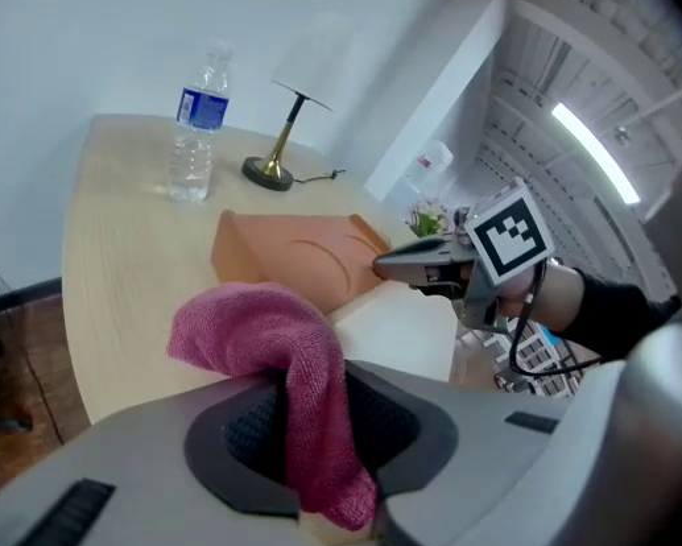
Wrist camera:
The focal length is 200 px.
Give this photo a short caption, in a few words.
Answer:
Two grippers working at a wooden desk
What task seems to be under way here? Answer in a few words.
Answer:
Wiping or tidying a desk
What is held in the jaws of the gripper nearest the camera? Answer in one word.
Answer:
Cloth
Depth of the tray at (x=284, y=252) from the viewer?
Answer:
roughly 194 mm
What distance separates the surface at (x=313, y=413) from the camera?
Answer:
roughly 81 mm
